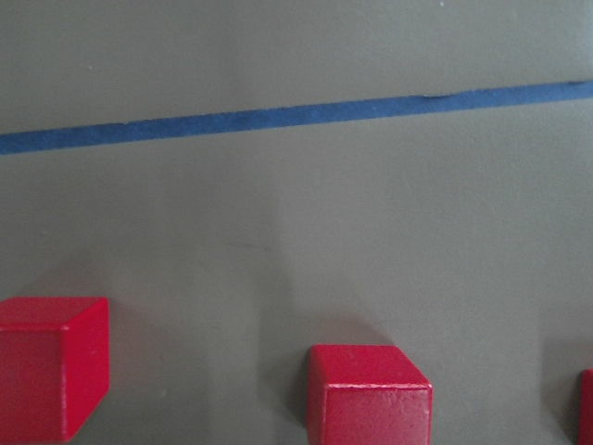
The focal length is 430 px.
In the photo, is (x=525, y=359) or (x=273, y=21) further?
(x=525, y=359)

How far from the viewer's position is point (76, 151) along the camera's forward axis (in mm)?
218

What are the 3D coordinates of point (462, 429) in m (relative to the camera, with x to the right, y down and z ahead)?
(0.093, 0.115, 0.242)

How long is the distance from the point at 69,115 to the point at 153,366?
0.136 meters

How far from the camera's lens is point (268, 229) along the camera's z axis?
227 mm

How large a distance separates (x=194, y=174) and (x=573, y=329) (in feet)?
0.748

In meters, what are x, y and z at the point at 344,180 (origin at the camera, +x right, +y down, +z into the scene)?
(0.025, -0.024, 0.229)

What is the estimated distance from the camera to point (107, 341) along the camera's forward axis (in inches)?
8.70

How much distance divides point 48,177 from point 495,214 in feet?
0.773

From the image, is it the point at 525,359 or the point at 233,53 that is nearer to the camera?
the point at 233,53

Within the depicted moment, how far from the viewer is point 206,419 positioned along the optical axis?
23.0 cm

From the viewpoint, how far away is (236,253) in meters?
0.227

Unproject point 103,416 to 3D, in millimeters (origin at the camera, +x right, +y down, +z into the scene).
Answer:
(-102, 101, 226)

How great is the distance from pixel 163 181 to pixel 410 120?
0.133 m

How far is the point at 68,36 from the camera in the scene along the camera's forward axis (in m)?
0.214

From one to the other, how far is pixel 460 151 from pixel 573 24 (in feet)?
0.309

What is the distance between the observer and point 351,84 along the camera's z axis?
0.227 meters

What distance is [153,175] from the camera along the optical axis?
221 millimetres

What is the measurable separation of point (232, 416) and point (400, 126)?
18.0 cm

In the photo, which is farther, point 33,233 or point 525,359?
point 525,359

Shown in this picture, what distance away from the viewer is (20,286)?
8.64 inches
